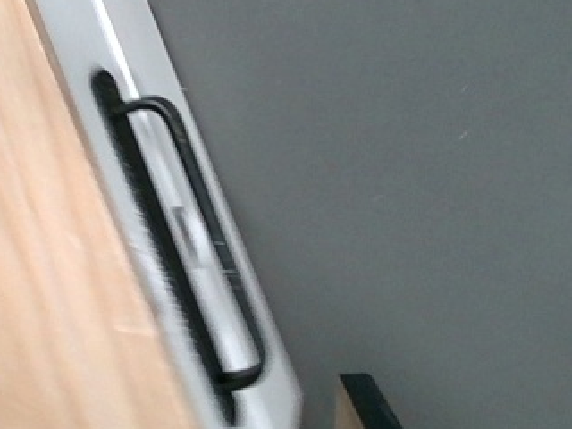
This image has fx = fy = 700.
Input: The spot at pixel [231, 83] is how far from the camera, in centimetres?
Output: Depth: 50.3 cm.
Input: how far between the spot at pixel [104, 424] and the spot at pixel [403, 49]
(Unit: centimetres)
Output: They're about 31.3 cm apart.
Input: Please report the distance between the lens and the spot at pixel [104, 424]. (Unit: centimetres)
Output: That's 34.0 cm.
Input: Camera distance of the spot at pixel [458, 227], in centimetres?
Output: About 51.6 cm from the camera.
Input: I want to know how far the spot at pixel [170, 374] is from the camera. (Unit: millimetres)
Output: 330 mm.
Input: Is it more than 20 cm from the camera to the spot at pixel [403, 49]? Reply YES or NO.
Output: YES.
